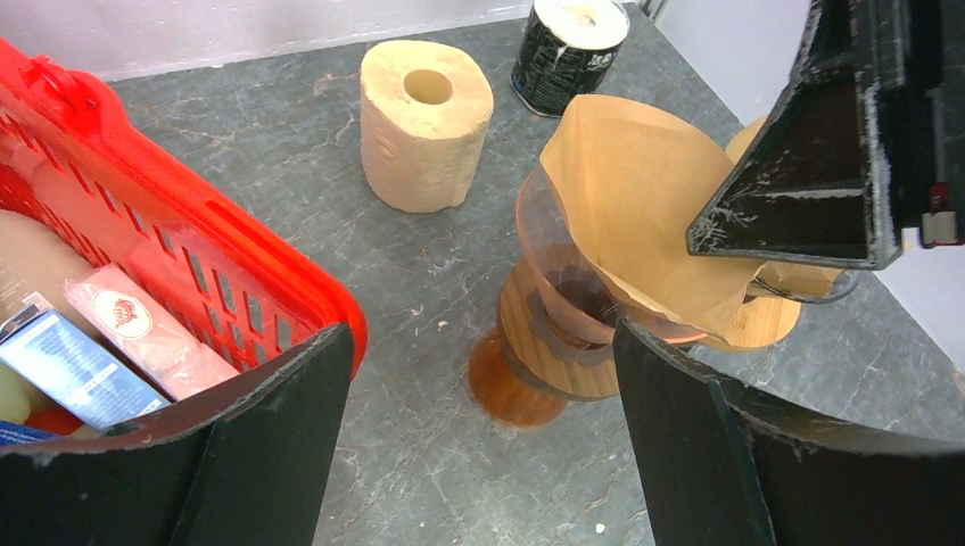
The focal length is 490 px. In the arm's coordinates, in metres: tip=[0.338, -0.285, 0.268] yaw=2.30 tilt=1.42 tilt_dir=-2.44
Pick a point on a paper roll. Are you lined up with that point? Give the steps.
Paper roll: pixel (427, 108)
Going straight down, the gripper lands at: (415, 471)
Offset right in the picture ≈ -0.019 m (as if seen from straight overhead; perspective puts the point's pixel right of the landing spot)
Offset up in the picture ≈ 0.255 m
Picture right, in the arm's axes = (cos(yaw), sin(yaw)) = (cos(2.30), sin(2.30)) = (-0.666, 0.746)
Picture up, in the arm's axes = (-sin(yaw), cos(yaw)) = (-0.746, -0.666)
Move = offset right * picture right + offset up * picture up = -0.019 * (-0.666, 0.746) + 0.255 * (-0.746, -0.666) = (-0.178, -0.184) m
Target = tip + move = (0.338, -0.285) + (-0.178, -0.184) = (0.160, -0.469) m
Distance to move = sqrt((-0.178)^2 + (-0.184)^2) = 0.256 m
Lined up (within 0.02 m)? 0.256 >= 0.02, so no
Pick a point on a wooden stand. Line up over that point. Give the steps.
Wooden stand: pixel (535, 364)
Going straight down, the gripper lands at: (415, 471)
Offset right in the picture ≈ 0.052 m
Offset up in the picture ≈ 0.035 m
Picture right, in the arm's axes = (cos(yaw), sin(yaw)) = (cos(2.30), sin(2.30)) = (-0.666, 0.746)
Picture up, in the arm's axes = (-sin(yaw), cos(yaw)) = (-0.746, -0.666)
Move = offset right * picture right + offset up * picture up = 0.052 * (-0.666, 0.746) + 0.035 * (-0.746, -0.666) = (-0.061, 0.015) m
Target = tip + move = (0.338, -0.285) + (-0.061, 0.015) = (0.277, -0.270) m
Distance to move = sqrt((-0.061)^2 + 0.015^2) = 0.063 m
Lined up to begin with (within 0.02 m)? 0.063 >= 0.02, so no
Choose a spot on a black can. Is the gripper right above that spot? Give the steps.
Black can: pixel (570, 47)
Going straight down, the gripper lands at: (415, 471)
Offset right in the picture ≈ 0.117 m
Offset up in the picture ≈ 0.384 m
Picture right, in the arm's axes = (cos(yaw), sin(yaw)) = (cos(2.30), sin(2.30)) = (-0.666, 0.746)
Picture up, in the arm's axes = (-sin(yaw), cos(yaw)) = (-0.746, -0.666)
Move = offset right * picture right + offset up * picture up = 0.117 * (-0.666, 0.746) + 0.384 * (-0.746, -0.666) = (-0.364, -0.168) m
Target = tip + move = (0.338, -0.285) + (-0.364, -0.168) = (-0.026, -0.453) m
Distance to move = sqrt((-0.364)^2 + (-0.168)^2) = 0.401 m
Lined up (within 0.02 m)? 0.401 >= 0.02, so no
